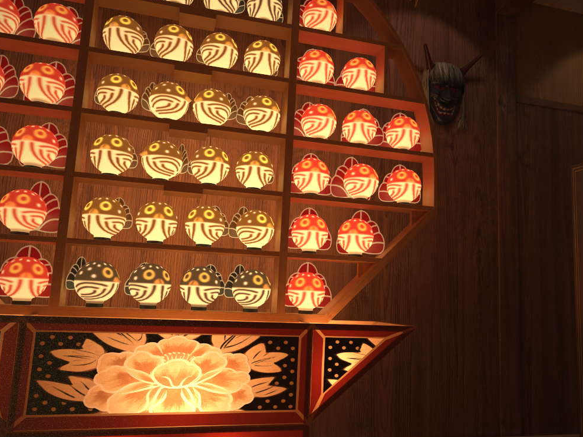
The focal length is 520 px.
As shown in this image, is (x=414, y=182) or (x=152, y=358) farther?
(x=414, y=182)

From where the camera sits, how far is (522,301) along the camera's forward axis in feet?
9.14

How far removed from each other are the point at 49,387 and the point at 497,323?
215 cm

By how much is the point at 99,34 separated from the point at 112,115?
0.87 metres

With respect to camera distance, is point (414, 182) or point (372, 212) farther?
point (372, 212)

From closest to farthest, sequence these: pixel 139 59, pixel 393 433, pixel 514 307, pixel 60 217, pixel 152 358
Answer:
pixel 152 358, pixel 60 217, pixel 139 59, pixel 393 433, pixel 514 307

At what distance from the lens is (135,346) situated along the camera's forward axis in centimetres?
161

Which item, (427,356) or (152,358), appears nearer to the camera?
(152,358)

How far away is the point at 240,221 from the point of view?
1.89m

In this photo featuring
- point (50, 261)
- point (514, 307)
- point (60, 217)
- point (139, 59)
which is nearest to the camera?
point (60, 217)

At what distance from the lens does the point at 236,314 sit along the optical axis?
1.82 m

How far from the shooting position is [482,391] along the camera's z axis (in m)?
2.66

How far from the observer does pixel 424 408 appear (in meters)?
2.58

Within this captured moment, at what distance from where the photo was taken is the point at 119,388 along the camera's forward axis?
62.6 inches

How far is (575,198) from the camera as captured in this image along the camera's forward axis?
191 centimetres

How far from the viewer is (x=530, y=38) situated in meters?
3.03

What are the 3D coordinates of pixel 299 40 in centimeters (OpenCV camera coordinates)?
(3, -72, 210)

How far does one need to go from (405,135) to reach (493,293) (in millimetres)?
1194

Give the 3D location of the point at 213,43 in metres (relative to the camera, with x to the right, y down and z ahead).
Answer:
(-0.28, -0.64, 1.93)

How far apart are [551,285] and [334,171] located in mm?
1399

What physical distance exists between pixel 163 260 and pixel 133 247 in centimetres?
63

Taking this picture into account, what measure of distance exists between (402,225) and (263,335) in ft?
4.07

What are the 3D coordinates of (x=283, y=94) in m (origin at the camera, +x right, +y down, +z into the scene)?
(-0.03, -0.49, 2.06)
